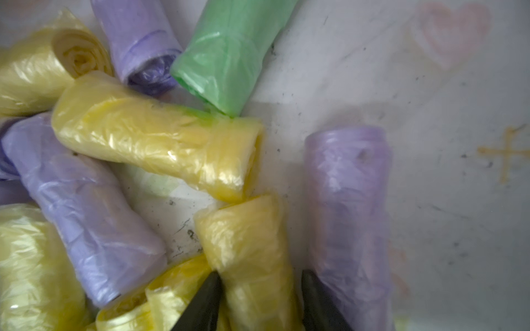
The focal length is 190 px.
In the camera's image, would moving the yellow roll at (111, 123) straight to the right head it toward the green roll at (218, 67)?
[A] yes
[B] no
[A] yes
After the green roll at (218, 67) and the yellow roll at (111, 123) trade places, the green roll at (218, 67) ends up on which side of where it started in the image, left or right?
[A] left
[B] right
[A] left
